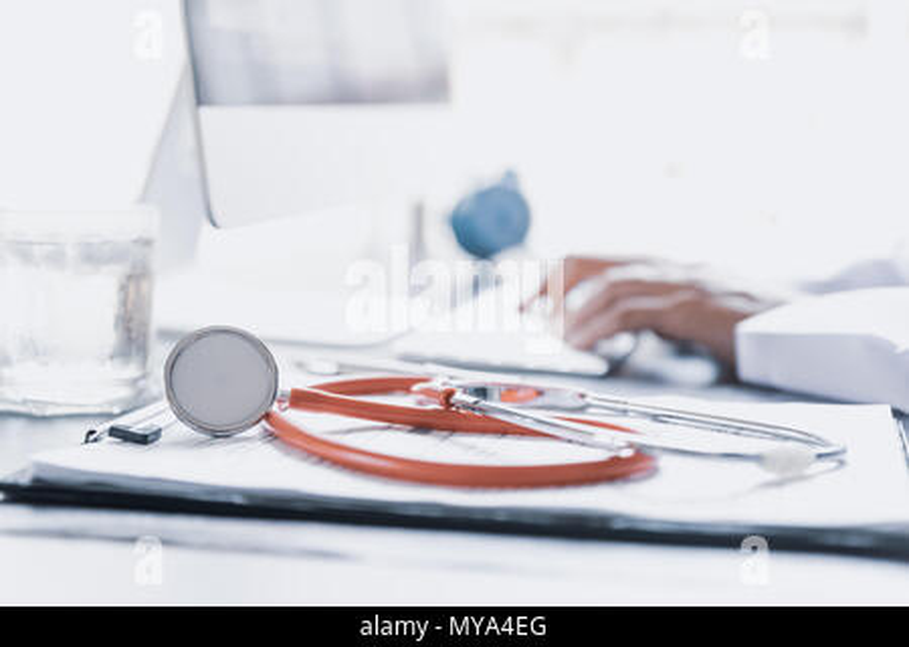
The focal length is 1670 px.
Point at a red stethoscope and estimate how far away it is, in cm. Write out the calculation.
Position in the image: (249, 399)
Opposite edges: (164, 381), (837, 453)
Span in the image = sqrt((837 - 164)^2 + (453 - 381)^2) = 677 px
True span ≈ 27.4 cm
Depth = focal length * true span / span in the image = 1670 * 27.4 / 677 = 67.6 cm
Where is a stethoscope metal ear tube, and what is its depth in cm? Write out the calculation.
Position in the image: (770, 459)
Opposite edges: (451, 403), (843, 451)
Span in the image = sqrt((843 - 451)^2 + (451 - 403)^2) = 395 px
True span ≈ 15.0 cm
Depth = focal length * true span / span in the image = 1670 * 15.0 / 395 = 63.4 cm
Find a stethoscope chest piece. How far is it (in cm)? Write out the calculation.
Position in the image: (221, 381)
Opposite edges: (164, 377), (277, 385)
Span in the image = sqrt((277 - 164)^2 + (385 - 377)^2) = 113 px
True span ≈ 4.6 cm
Depth = focal length * true span / span in the image = 1670 * 4.6 / 113 = 68.0 cm
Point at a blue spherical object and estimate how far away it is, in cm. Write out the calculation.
Position in the image: (491, 219)
Opposite edges: (461, 245), (520, 193)
Span in the image = sqrt((520 - 461)^2 + (245 - 193)^2) = 79 px
True span ≈ 6.3 cm
Depth = focal length * true span / span in the image = 1670 * 6.3 / 79 = 133.2 cm
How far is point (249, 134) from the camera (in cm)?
83.8
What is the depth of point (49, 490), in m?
0.613
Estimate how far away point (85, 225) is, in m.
0.790
